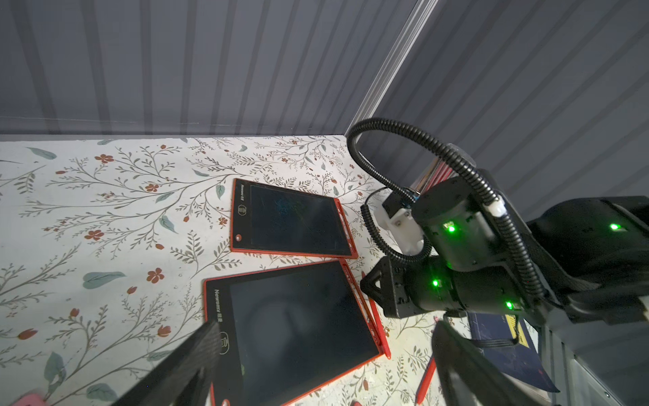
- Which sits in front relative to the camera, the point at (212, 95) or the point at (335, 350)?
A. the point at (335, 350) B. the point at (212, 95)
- A
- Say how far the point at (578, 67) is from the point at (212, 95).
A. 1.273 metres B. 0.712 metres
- B
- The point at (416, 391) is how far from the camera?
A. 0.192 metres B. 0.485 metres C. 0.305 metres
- C
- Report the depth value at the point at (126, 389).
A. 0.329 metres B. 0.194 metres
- B
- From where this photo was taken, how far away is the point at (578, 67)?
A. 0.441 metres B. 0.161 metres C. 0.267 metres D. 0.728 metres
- A
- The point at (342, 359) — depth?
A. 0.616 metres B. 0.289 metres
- B
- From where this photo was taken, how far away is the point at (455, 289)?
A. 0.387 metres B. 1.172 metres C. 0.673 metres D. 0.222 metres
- D
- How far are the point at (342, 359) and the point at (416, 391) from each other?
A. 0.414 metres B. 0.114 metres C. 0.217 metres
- B
